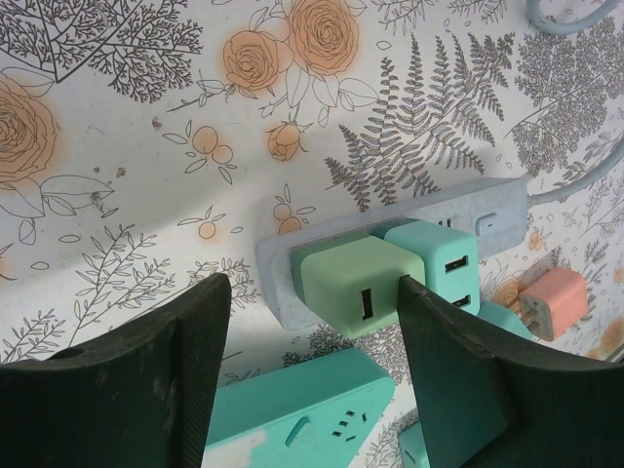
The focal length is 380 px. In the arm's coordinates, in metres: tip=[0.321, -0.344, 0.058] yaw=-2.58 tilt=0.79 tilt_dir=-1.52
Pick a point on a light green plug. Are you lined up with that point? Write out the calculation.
Light green plug: at (336, 289)
Going straight down, the gripper lands at: (311, 282)
Error right in the image ≈ 0.003 m
Error up in the image ≈ 0.001 m
Image right, in the arm's axes = (cos(yaw), sin(yaw)) = (cos(-2.58), sin(-2.58)) = (-0.846, -0.533)
Image up, in the arm's axes = (-sin(yaw), cos(yaw)) = (0.533, -0.846)
Move = error right * image right + error up * image up = 0.003 * (-0.846, -0.533) + 0.001 * (0.533, -0.846) = (-0.002, -0.002) m
New position = tip + move = (0.321, -0.344) + (-0.002, -0.002) = (0.319, -0.346) m
Length of the move = sqrt((-0.002)^2 + (-0.002)^2) = 0.003 m
Lined up (within 0.02 m)? 0.003 < 0.02, so yes
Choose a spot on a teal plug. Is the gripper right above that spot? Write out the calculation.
Teal plug: at (439, 265)
Going straight down, the gripper lands at: (311, 282)
Error right in the image ≈ 0.049 m
Error up in the image ≈ 0.005 m
Image right, in the arm's axes = (cos(yaw), sin(yaw)) = (cos(-2.58), sin(-2.58)) = (-0.846, -0.533)
Image up, in the arm's axes = (-sin(yaw), cos(yaw)) = (0.533, -0.846)
Move = error right * image right + error up * image up = 0.049 * (-0.846, -0.533) + 0.005 * (0.533, -0.846) = (-0.039, -0.030) m
New position = tip + move = (0.321, -0.344) + (-0.039, -0.030) = (0.282, -0.374) m
Length of the move = sqrt((-0.039)^2 + (-0.030)^2) = 0.049 m
Lined up (within 0.02 m)? 0.049 >= 0.02, so no
